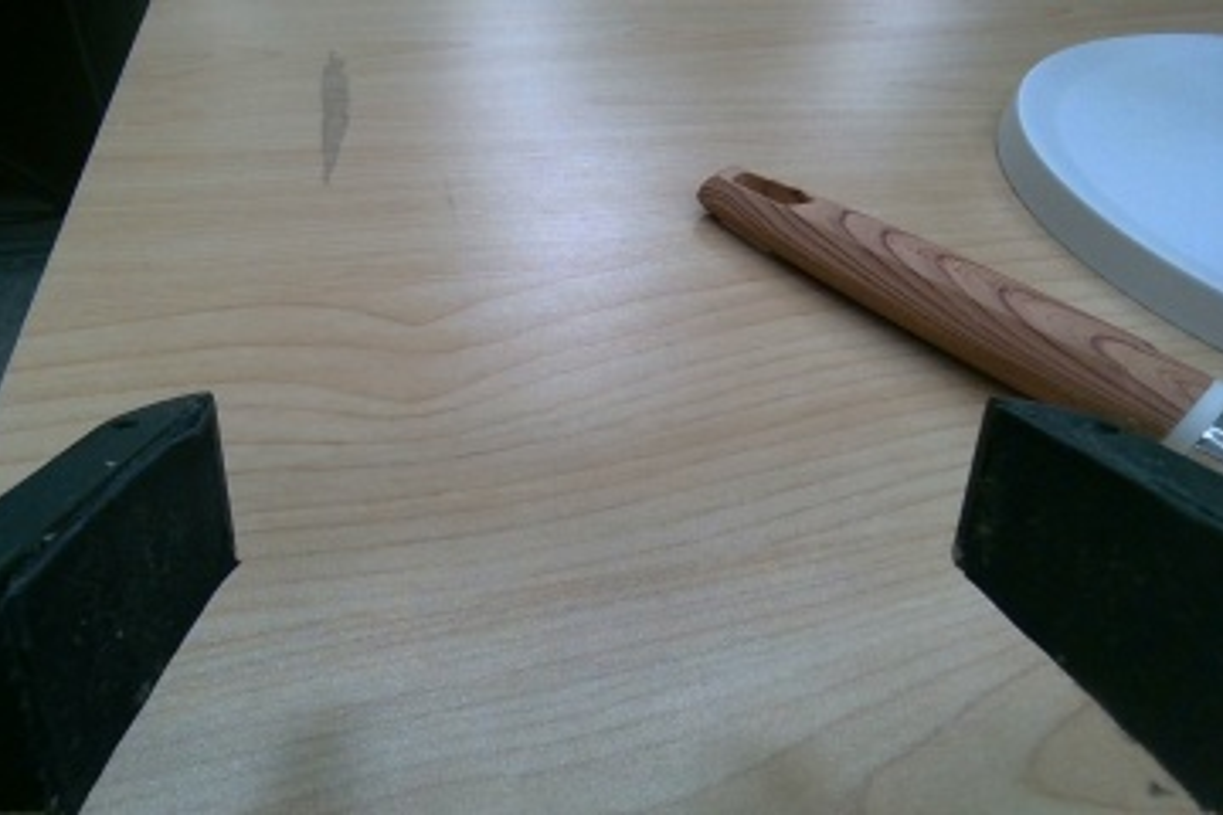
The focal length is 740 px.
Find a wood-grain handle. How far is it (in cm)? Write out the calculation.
Pixel: (1065, 358)
Edges: (700, 189), (1184, 413)
Apparent size = √((1184 - 700)² + (413 - 189)²) = 533 px
Physical size ≈ 11.6 cm
Depth = focal length · physical size / apparent size = 740 · 11.6 / 533 = 16.1 cm
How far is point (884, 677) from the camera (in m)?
0.120
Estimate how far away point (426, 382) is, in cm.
16.2
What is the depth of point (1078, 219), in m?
0.198
